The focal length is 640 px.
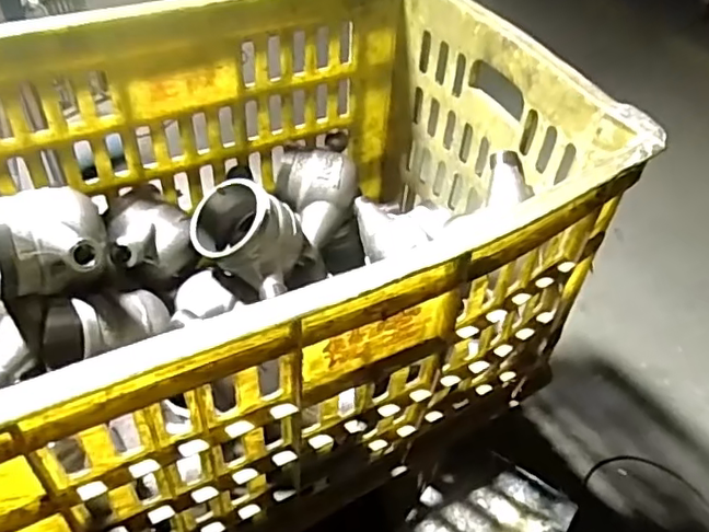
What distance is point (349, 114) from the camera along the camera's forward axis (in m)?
0.71

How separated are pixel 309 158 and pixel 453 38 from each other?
184mm

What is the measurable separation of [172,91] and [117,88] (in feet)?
0.16

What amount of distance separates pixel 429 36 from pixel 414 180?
0.17 meters

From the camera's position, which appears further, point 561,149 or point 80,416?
point 561,149

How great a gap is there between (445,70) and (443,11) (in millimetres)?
57

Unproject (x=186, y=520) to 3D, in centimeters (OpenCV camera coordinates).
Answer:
(-11.5, 17.5, 45.0)

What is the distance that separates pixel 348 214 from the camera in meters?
0.67

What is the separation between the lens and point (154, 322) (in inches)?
21.10

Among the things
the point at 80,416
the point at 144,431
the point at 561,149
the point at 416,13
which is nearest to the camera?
the point at 80,416

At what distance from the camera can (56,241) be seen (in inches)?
19.11

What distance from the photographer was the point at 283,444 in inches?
17.15

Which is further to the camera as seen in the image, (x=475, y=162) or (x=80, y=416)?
(x=475, y=162)

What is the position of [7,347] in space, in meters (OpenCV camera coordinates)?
(-0.281, 0.066, 0.540)

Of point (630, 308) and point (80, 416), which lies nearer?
point (80, 416)

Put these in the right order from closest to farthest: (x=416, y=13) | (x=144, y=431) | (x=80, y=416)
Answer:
(x=80, y=416) < (x=144, y=431) < (x=416, y=13)

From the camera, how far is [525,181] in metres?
0.57

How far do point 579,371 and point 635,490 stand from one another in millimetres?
188

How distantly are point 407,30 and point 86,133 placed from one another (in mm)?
329

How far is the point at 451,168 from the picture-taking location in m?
0.69

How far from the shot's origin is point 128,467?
14.15 inches

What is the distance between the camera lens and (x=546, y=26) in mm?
1927

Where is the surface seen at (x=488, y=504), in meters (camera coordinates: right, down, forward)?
(0.121, 0.214, 0.572)
